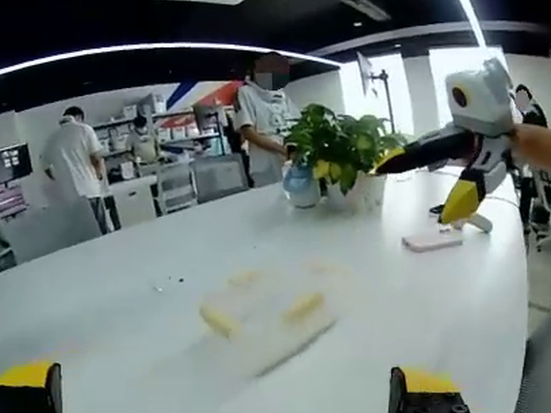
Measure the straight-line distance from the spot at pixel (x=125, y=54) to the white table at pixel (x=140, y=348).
583.0 cm.

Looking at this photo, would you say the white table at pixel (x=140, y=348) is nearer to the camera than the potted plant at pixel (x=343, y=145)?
Yes.

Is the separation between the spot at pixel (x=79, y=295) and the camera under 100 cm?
Yes.

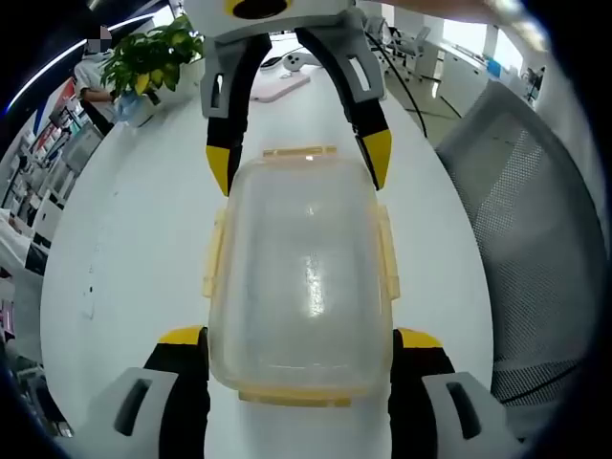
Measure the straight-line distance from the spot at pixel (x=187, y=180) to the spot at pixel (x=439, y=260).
34.7 cm.

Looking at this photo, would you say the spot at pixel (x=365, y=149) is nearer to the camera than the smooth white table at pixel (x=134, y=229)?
Yes.

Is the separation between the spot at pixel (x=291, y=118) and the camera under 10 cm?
No.

